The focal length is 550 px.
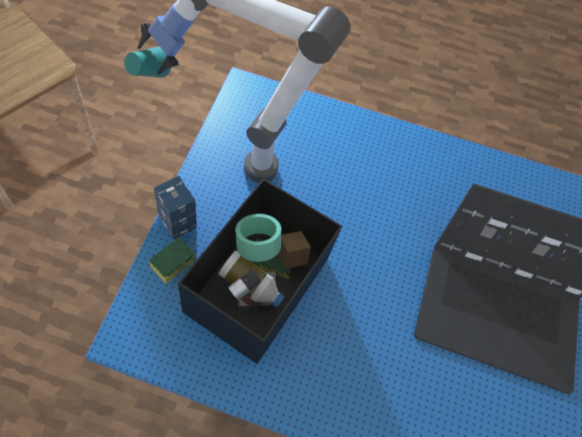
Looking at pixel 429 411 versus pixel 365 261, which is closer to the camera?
pixel 429 411

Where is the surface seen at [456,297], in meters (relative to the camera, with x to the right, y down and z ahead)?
(0.378, 0.180, 1.287)

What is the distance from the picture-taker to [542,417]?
1.193 m

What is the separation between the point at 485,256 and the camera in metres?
1.316

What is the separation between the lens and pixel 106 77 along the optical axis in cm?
232.1

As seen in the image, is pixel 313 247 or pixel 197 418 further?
pixel 197 418

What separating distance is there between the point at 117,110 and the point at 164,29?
1.116 m

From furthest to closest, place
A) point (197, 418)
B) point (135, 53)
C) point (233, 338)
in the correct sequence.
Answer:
point (197, 418) > point (135, 53) > point (233, 338)

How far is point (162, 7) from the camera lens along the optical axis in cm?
256.3

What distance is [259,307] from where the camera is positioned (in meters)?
1.207

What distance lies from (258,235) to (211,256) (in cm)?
19.2

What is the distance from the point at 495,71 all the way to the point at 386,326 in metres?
1.802

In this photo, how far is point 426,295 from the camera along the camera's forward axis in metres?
1.281

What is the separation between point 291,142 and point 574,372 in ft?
2.764

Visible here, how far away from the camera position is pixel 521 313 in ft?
4.226

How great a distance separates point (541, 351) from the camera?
125.1 cm

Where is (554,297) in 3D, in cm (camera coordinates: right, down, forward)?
(60.9, 18.3, 132.0)
